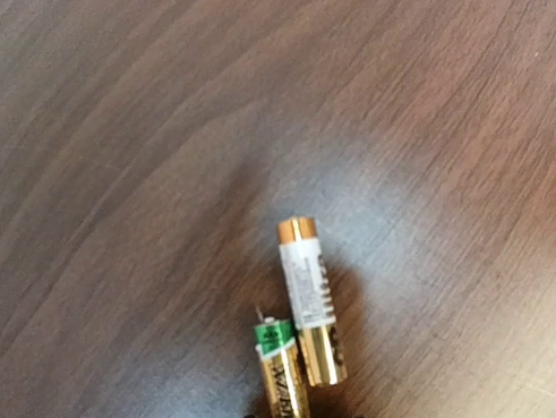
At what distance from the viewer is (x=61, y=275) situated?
0.11 metres

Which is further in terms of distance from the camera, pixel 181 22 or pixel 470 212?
pixel 181 22

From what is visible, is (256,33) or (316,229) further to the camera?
(256,33)

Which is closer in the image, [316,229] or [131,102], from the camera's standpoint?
[316,229]

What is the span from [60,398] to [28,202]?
0.227ft

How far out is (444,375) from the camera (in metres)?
0.09

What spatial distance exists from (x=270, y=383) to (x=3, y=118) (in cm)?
14.4

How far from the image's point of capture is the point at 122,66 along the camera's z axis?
4.82 inches

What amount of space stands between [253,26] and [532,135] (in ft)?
0.32

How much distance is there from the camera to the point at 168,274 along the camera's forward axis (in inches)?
4.18

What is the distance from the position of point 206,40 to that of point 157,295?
83 millimetres

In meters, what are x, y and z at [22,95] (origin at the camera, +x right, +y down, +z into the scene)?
(-0.105, -0.048, 0.129)

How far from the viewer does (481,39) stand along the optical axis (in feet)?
0.35

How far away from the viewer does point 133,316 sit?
0.346 feet

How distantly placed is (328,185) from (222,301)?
4.4 centimetres

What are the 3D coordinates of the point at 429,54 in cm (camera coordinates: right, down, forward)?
(4.7, -5.0, 10.8)

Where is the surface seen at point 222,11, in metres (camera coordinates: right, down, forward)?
(-0.020, -0.069, 0.121)

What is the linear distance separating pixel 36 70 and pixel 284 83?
105 mm

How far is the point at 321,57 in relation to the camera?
4.43 inches

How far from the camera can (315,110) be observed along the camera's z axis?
0.359 feet

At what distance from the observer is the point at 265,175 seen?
4.24 inches
